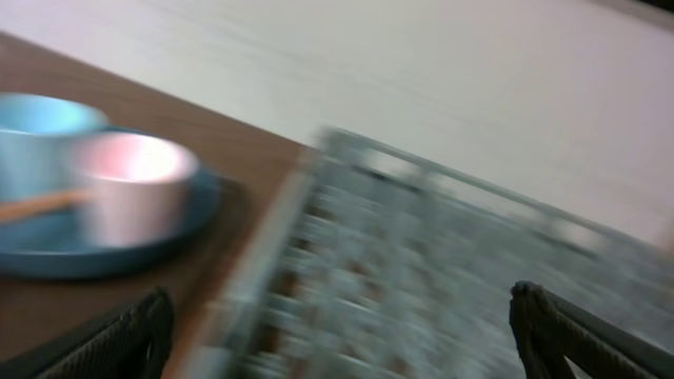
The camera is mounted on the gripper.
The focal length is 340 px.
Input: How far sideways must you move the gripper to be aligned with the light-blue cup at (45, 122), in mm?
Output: Looks like 254 mm left.
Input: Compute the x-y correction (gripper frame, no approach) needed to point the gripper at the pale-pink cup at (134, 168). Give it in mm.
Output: The gripper should go 176 mm left and 37 mm down.
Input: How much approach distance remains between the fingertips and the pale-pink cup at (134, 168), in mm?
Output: Around 204 mm to go.
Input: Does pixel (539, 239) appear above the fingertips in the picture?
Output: Yes.
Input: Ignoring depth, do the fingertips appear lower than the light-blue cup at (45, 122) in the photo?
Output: Yes.
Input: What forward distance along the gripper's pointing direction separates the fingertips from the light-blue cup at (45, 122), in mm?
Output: About 220 mm, forward only.
